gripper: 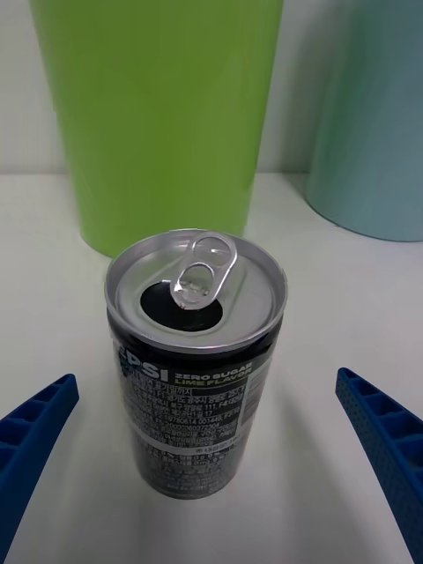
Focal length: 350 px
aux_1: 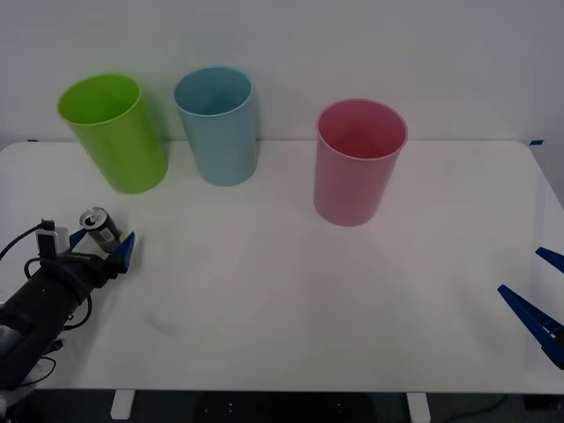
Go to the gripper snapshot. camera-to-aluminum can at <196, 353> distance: 8cm
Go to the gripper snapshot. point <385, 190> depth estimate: 30cm
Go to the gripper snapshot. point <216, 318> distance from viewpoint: 9cm
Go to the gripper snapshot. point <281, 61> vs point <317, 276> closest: point <317, 276>
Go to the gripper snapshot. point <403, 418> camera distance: 11cm
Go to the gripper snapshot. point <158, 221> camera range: 24cm
